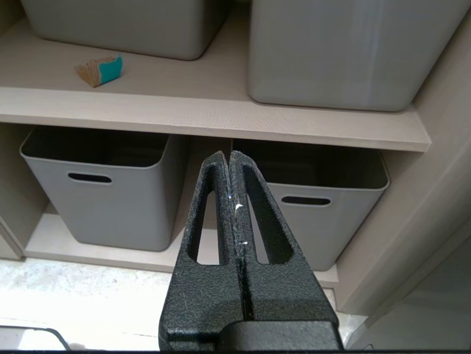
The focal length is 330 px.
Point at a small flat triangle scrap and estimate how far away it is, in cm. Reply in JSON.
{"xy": [100, 70], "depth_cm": 49.8}
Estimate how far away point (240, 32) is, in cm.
64.3
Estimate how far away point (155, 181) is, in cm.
57.6
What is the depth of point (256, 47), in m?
0.418
